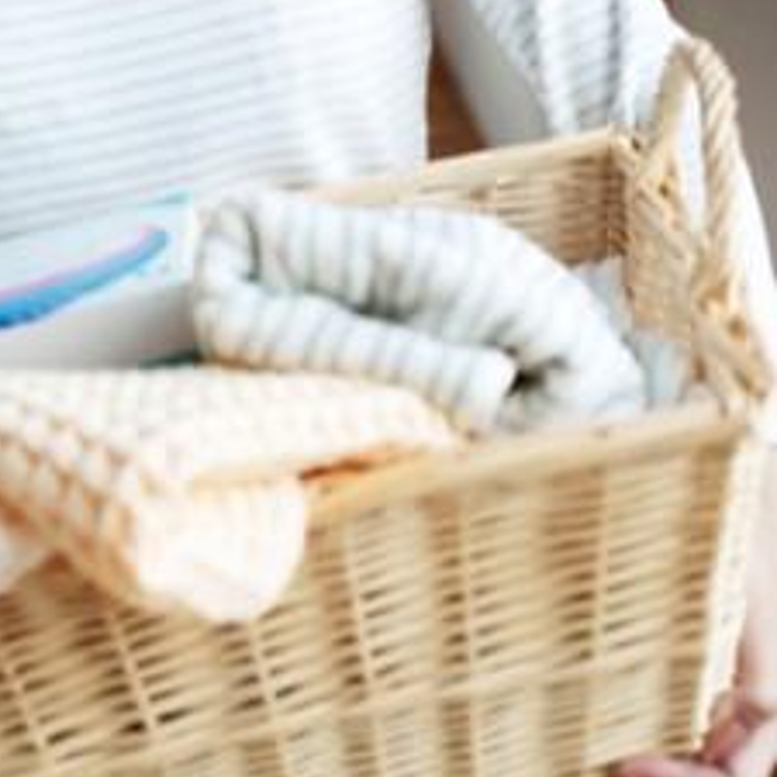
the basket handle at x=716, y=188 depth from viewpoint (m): 1.52
